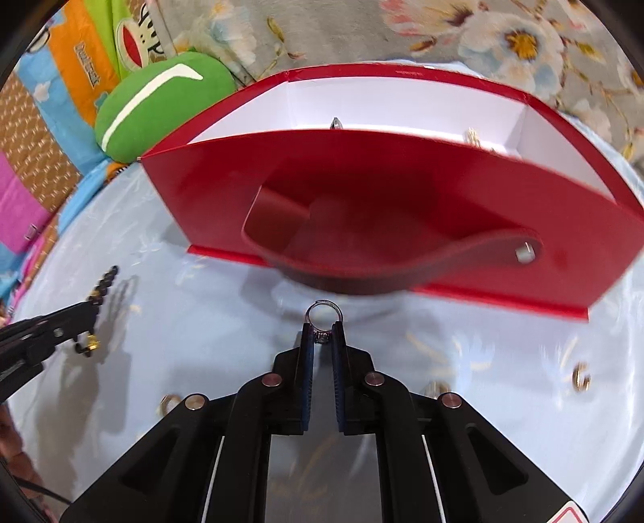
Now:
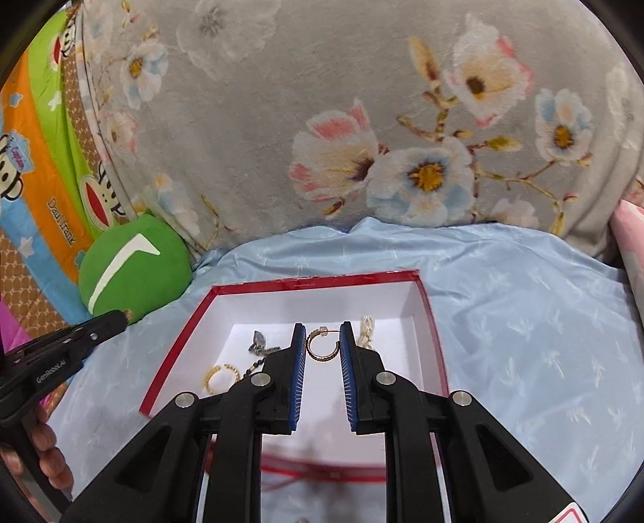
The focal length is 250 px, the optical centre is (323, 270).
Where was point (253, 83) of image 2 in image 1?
out of view
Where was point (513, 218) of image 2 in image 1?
[591, 123]
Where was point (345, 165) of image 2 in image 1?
[443, 8]
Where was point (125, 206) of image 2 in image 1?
[165, 46]
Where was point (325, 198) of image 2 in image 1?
[416, 34]
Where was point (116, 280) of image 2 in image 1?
[144, 106]
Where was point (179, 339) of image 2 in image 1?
[233, 97]
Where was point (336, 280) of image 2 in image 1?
[448, 75]
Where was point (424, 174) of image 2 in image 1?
[520, 41]
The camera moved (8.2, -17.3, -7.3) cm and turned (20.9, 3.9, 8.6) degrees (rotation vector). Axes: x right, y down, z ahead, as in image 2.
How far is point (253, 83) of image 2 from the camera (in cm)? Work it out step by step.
Match in image 1: out of view, so can't triangulate
Depth ≈ 32.5 cm
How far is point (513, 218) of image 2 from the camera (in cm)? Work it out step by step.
Match in image 1: (591, 123)
Lens distortion: too large to triangulate
Depth ≈ 41.8 cm
